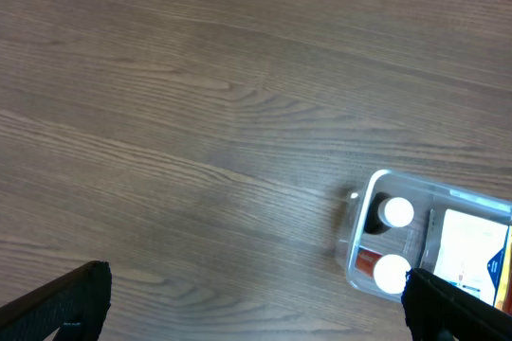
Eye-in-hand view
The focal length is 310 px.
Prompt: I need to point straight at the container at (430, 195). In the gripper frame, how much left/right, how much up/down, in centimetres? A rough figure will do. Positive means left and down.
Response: (-24, 14)

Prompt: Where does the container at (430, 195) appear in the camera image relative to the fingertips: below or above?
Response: above

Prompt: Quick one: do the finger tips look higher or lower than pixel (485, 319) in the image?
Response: higher

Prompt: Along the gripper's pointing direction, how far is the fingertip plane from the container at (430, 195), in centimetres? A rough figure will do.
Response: 30

